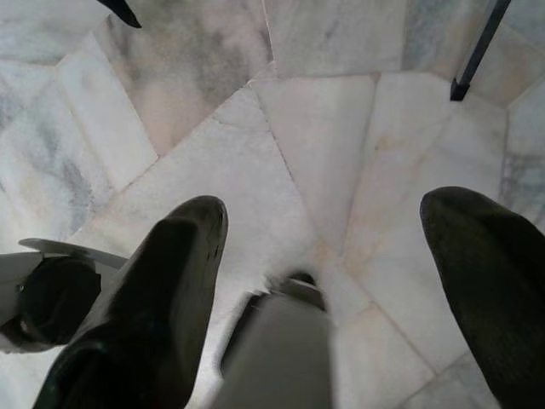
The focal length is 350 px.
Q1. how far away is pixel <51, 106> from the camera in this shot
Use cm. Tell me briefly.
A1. About 72.3 cm from the camera.

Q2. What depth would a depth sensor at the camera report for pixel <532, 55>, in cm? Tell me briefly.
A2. Approximately 60.1 cm.

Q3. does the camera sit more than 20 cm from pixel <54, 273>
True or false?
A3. True.

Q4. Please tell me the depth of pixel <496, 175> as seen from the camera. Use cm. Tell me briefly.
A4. Depth: 60.2 cm.

